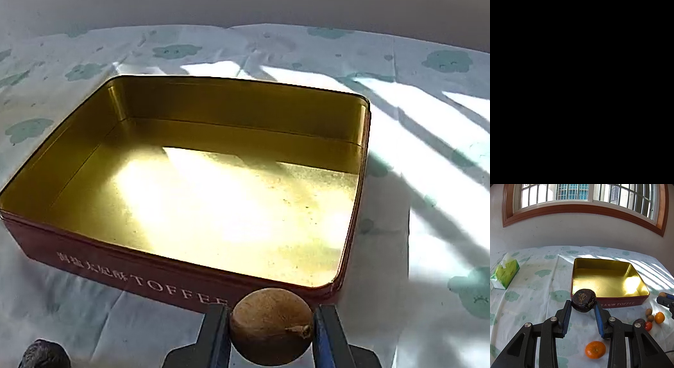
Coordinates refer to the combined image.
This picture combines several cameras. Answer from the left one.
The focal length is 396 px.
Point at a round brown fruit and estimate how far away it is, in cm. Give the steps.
Pixel: (273, 325)
Opposite edges: (271, 287), (271, 366)
Apparent span = 366 - 287 = 79 px
Actual span ≈ 2.4 cm
Distance = focal length × actual span / apparent span = 396 × 2.4 / 79 = 12.0 cm
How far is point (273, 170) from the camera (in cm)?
30.5
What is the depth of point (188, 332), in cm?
21.8
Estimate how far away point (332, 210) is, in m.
0.275
